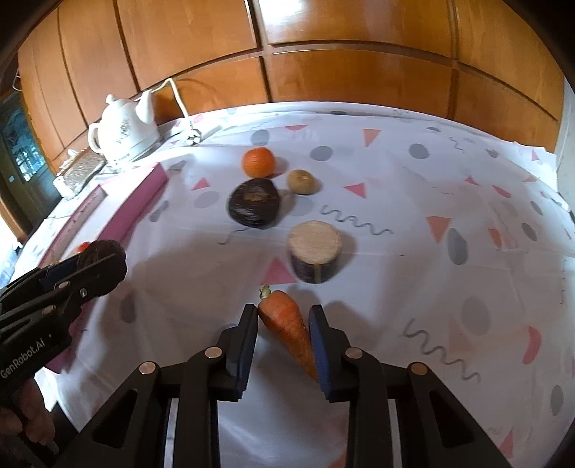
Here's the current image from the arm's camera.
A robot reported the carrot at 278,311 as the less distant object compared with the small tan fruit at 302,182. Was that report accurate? yes
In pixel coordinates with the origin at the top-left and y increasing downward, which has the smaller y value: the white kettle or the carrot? the white kettle
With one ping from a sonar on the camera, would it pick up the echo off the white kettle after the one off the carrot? yes
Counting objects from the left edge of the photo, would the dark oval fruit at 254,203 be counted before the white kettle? no
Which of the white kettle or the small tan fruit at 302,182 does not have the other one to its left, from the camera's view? the white kettle
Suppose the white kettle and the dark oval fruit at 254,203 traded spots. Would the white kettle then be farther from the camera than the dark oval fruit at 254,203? no
